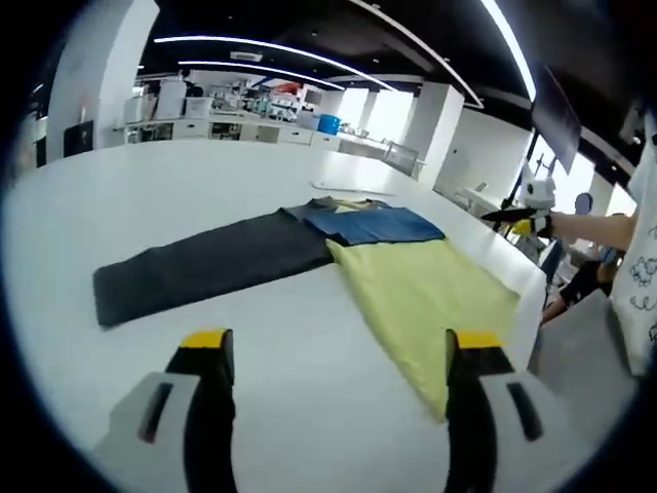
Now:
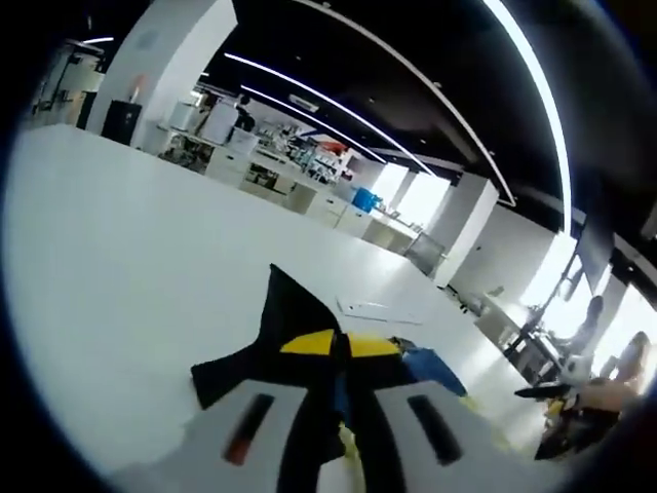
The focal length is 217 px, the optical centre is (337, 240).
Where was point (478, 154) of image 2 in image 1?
[434, 63]
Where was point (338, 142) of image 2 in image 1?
[291, 82]
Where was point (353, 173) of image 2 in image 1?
[313, 105]
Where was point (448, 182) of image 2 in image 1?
[410, 94]
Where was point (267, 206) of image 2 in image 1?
[236, 145]
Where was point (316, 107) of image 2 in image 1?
[260, 55]
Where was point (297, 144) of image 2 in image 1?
[250, 96]
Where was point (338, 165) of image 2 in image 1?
[297, 103]
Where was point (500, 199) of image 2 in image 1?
[466, 103]
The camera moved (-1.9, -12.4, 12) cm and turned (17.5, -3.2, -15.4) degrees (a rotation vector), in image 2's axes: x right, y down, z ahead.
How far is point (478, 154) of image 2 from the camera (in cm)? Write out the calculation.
In image 1: (434, 63)
Lens distortion: too large to triangulate
Estimated depth ≈ 324.2 cm
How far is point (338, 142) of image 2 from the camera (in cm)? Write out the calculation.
In image 1: (291, 82)
Lens distortion: too large to triangulate
Estimated depth ≈ 538.8 cm
